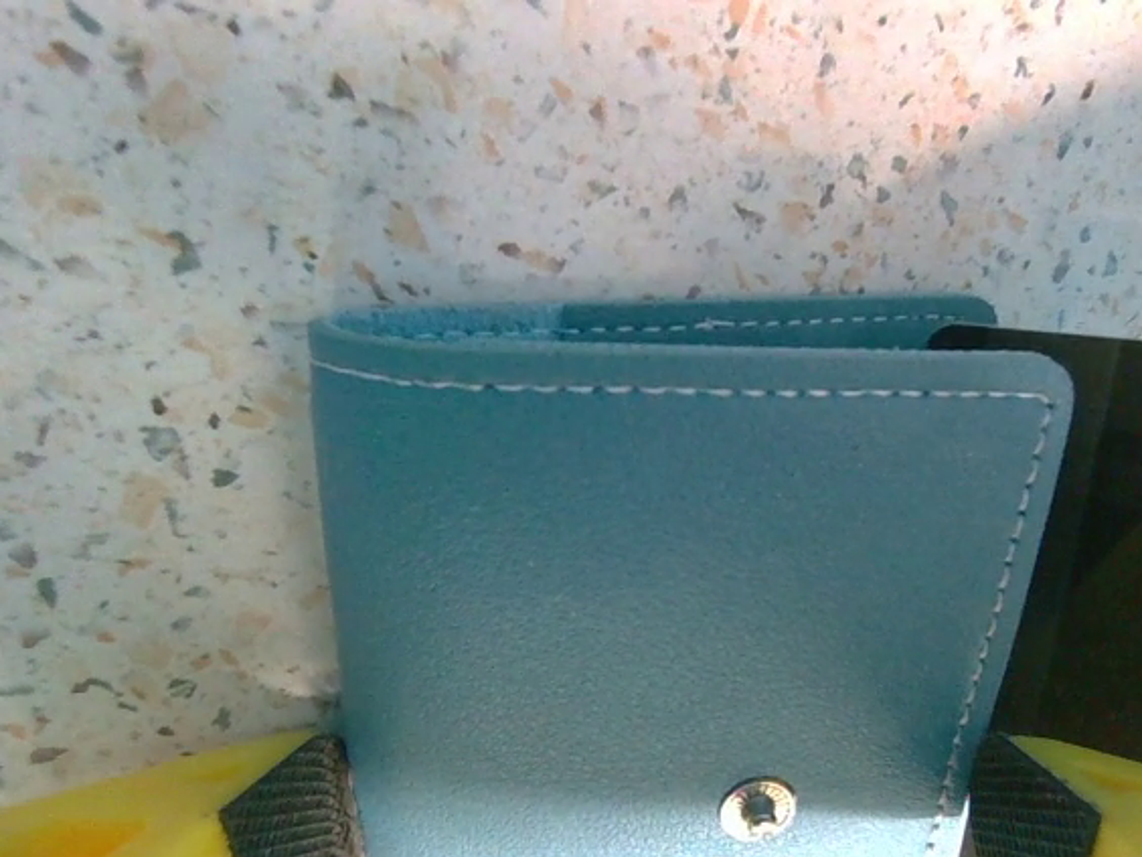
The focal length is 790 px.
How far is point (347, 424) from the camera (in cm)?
7.0
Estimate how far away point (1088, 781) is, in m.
0.076
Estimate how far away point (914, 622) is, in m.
0.081
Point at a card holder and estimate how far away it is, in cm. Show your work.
Location: (669, 669)
Opposite edges: (337, 635), (1013, 635)
Size in pixels = 1013 - 337 = 676 px
Physical size ≈ 7.1 cm
Depth = focal length * physical size / size in pixels = 790 * 7.1 / 676 = 8.3 cm
